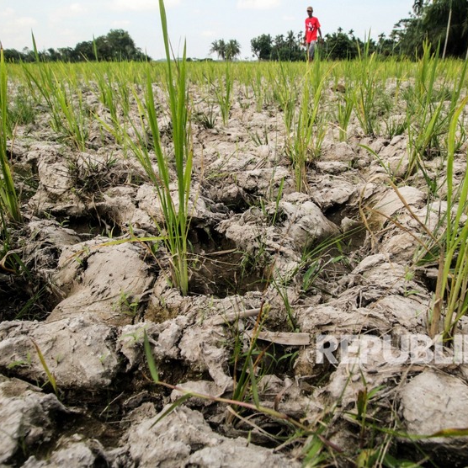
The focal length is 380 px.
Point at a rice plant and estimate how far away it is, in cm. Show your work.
Pixel: (306, 125)
Endpoints: (298, 191), (318, 60)
Span in pixels = sqrt((318 - 298)^2 + (191 - 60)^2) = 133 px
Real span ≈ 28.4 cm
Depth = focal length * real span / span in pixels = 380 * 28.4 / 133 = 81.1 cm
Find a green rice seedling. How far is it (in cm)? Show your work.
Pixel: (164, 167)
Endpoints: (159, 2), (182, 293)
Span in pixels = sqrt((182 - 159)^2 + (293 - 2)^2) = 292 px
Real span ≈ 39.6 cm
Depth = focal length * real span / span in pixels = 380 * 39.6 / 292 = 51.5 cm
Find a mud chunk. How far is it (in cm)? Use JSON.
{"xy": [467, 410], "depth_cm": 38.0}
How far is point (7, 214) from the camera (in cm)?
66.9
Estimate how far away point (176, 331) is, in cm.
48.5
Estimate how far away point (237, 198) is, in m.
0.776
